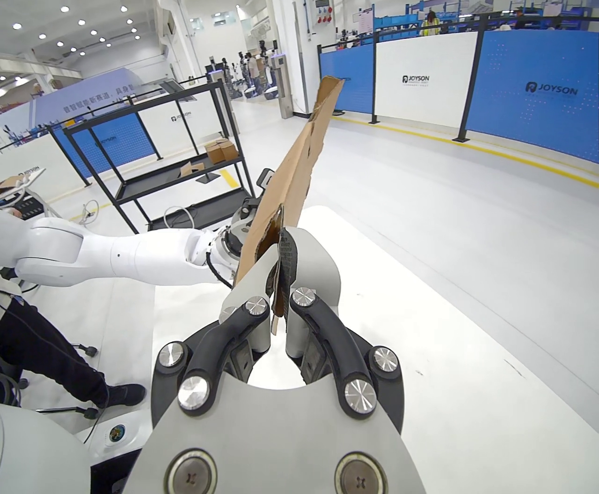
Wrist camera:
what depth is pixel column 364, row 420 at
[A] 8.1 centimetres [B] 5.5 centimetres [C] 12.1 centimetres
B
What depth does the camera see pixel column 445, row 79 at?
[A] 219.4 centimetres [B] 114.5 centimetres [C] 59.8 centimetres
A
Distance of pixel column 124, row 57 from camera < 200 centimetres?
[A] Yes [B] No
B
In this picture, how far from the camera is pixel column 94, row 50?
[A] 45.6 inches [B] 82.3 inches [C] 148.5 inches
C
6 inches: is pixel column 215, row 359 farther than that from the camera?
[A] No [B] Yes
A
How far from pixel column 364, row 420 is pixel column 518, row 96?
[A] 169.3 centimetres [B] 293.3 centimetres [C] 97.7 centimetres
B
